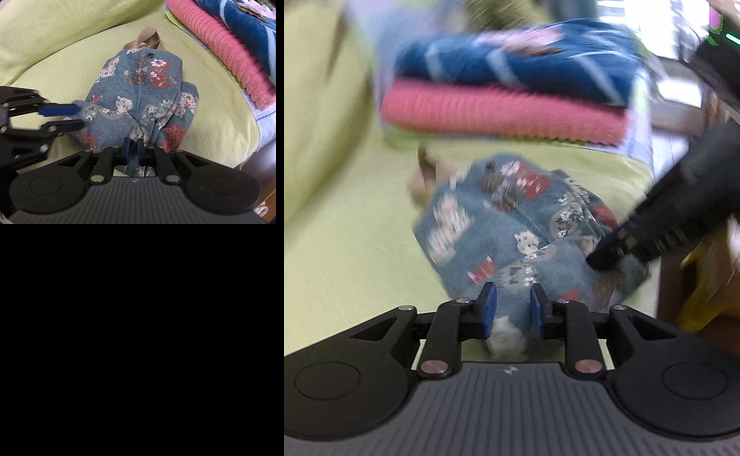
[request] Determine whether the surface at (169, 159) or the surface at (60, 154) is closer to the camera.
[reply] The surface at (169, 159)
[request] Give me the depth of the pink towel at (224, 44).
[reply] ~192 mm
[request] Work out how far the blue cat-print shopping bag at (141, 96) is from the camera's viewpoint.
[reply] ~188 mm
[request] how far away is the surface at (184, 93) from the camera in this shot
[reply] ~177 mm
